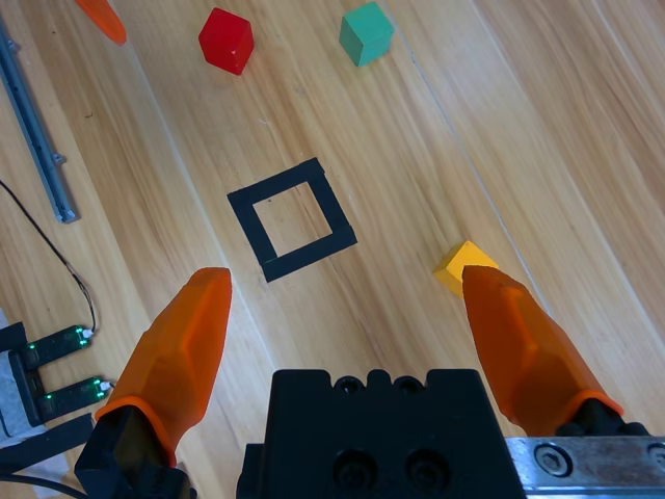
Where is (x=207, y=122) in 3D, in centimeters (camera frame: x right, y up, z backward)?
(-13.4, 14.5, -43.4)

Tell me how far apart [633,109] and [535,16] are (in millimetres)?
161

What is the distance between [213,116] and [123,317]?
227 millimetres

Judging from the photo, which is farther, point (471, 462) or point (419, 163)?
point (419, 163)

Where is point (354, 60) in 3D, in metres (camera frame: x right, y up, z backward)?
(0.025, 0.221, -0.454)

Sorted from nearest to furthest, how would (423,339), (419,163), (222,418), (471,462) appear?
(471,462), (222,418), (423,339), (419,163)

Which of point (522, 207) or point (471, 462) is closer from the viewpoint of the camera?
point (471, 462)

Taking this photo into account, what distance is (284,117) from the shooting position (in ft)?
1.45

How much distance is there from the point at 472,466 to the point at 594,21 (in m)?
0.61

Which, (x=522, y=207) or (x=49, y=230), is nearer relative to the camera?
(x=49, y=230)

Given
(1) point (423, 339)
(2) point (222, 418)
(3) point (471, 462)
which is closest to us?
(3) point (471, 462)

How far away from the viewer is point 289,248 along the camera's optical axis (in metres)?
0.42

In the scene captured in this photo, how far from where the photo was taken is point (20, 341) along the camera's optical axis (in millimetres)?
383

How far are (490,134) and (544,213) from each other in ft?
0.35

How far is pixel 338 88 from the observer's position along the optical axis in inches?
17.80

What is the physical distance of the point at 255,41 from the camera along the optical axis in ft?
1.49

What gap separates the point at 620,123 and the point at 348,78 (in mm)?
325

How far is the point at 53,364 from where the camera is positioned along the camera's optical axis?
15.12 inches

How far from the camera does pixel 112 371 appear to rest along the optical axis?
388 mm

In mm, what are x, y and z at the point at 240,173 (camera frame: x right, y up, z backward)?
(-97, 89, -428)

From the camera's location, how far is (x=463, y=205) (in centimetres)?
44.3

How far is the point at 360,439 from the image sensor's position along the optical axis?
69mm

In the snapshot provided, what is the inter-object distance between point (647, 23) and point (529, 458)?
0.64 metres
